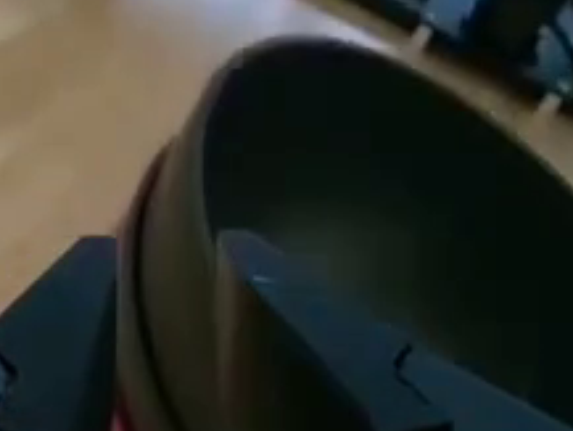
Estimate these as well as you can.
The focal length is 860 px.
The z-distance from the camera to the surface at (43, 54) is 0.477 m.
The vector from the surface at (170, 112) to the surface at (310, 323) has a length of 0.419 m.
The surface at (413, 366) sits 0.076 m from the camera.
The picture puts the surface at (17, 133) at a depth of 0.417 m.
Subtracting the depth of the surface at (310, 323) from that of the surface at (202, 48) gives 0.479 m.
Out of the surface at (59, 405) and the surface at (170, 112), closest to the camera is the surface at (59, 405).
